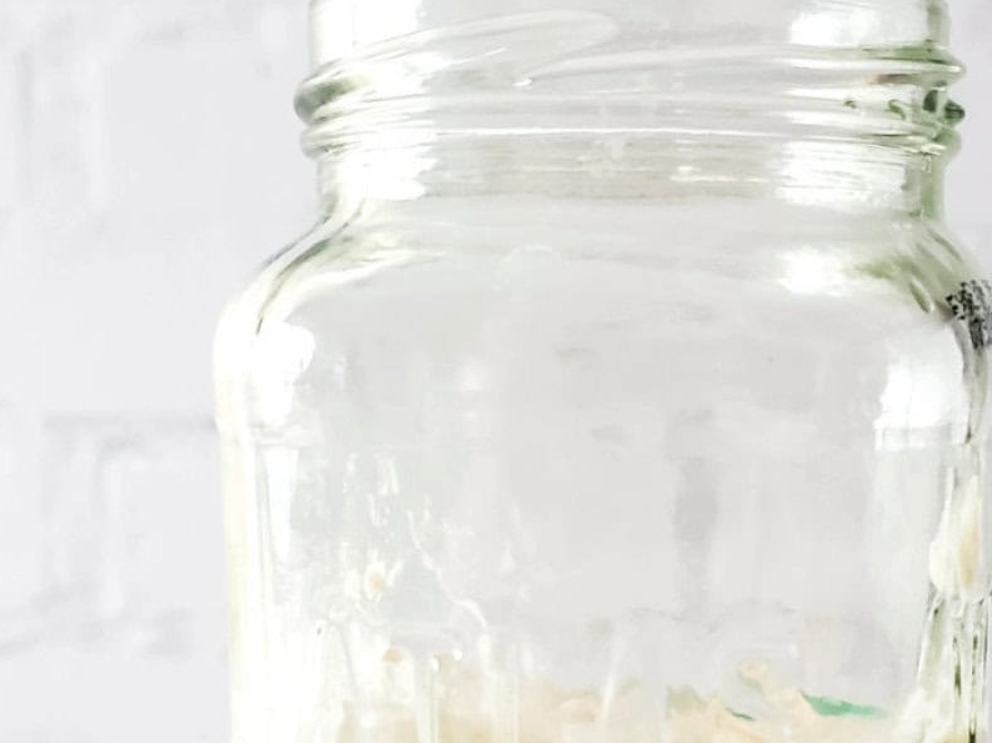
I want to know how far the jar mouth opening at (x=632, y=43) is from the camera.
32.6 centimeters

